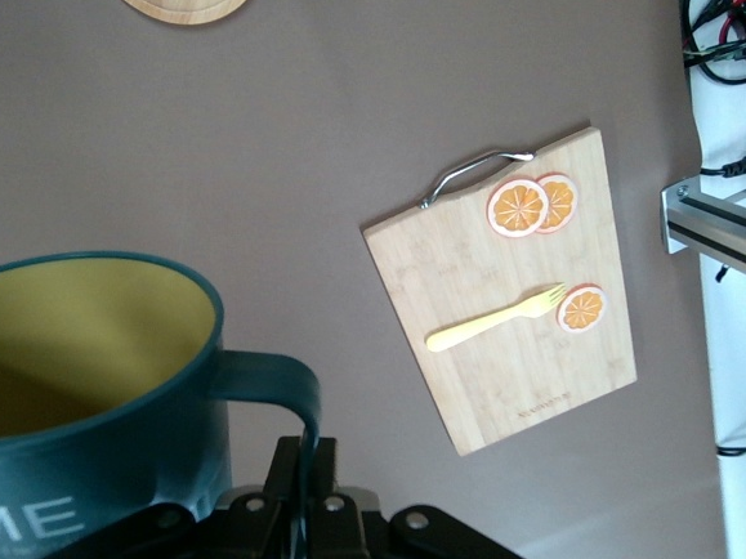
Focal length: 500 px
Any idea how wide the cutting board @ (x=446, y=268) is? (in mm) 239 mm
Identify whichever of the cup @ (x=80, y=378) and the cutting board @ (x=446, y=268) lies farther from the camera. the cutting board
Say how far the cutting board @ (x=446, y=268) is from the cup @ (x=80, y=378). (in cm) 38.9 cm
